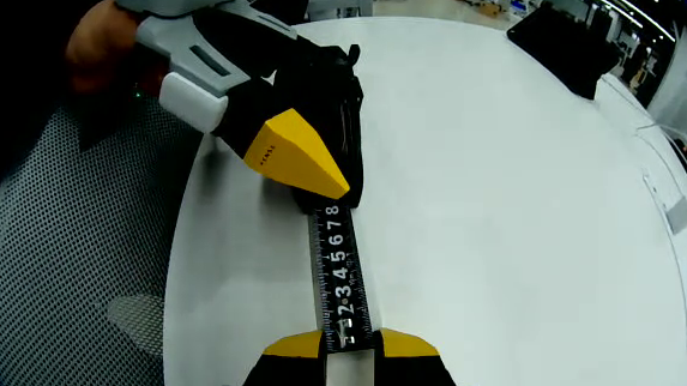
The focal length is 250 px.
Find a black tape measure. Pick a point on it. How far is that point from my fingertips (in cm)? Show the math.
Where the fingertips would meet: at (358, 320), depth: about 12.5 cm
Black tape measure: at (337, 269), depth: about 13.4 cm
Forward = object depth - fingertip depth = 13.4 - 12.5 = 0.9 cm
Right of the fingertips: about -1.1 cm
Down from the fingertips: about -2.7 cm
Straight-line distance = sqrt(forward^2 + right^2 + down^2) = sqrt(0.9^2 + (-1.1)^2 + (-2.7)^2) = 3.1 cm
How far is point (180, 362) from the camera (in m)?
0.110
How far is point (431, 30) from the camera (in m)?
0.335
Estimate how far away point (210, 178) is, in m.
0.182
